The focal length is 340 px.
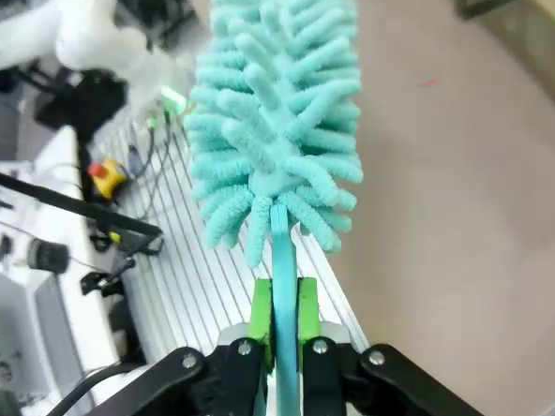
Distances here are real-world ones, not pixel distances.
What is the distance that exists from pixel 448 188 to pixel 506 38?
304mm

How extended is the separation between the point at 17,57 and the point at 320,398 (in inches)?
33.04

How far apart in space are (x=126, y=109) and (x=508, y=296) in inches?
41.91

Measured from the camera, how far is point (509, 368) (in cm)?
34.2

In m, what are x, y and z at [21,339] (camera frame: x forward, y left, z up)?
(0.685, 0.696, -0.354)

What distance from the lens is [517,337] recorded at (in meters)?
0.349

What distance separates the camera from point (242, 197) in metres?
0.125

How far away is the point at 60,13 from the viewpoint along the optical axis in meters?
0.519

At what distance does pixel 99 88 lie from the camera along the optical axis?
189.4cm

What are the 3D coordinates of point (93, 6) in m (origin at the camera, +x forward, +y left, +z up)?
(0.541, 0.380, 0.416)

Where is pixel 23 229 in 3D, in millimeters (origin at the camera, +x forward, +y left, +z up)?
(885, 820, -66)

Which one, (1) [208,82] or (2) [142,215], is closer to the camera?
(1) [208,82]

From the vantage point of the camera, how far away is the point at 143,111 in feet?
2.654

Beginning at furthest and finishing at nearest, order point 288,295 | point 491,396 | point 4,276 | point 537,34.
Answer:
point 4,276
point 537,34
point 491,396
point 288,295

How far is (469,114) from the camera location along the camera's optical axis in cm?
44.2

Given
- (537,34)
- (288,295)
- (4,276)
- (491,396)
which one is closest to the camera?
(288,295)

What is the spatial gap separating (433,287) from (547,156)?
0.262m

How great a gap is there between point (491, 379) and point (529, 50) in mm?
520

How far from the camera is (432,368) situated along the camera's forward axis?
384 mm

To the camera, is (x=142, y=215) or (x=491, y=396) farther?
(x=142, y=215)

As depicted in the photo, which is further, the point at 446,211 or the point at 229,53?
the point at 446,211

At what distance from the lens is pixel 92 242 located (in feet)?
2.569

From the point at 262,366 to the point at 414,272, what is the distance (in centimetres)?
38.5
